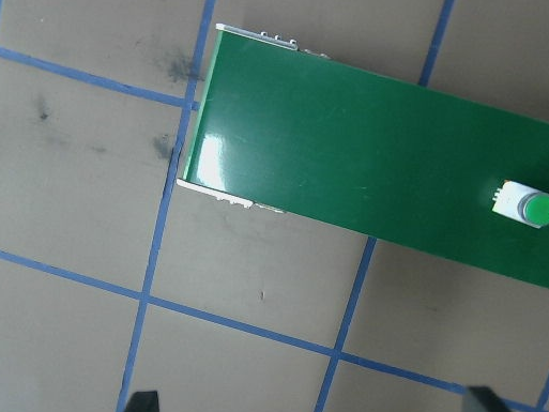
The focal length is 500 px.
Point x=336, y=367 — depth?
0.587m
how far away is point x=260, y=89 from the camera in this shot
0.479m
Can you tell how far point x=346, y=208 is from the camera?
0.487m
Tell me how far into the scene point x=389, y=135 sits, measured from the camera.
0.473m
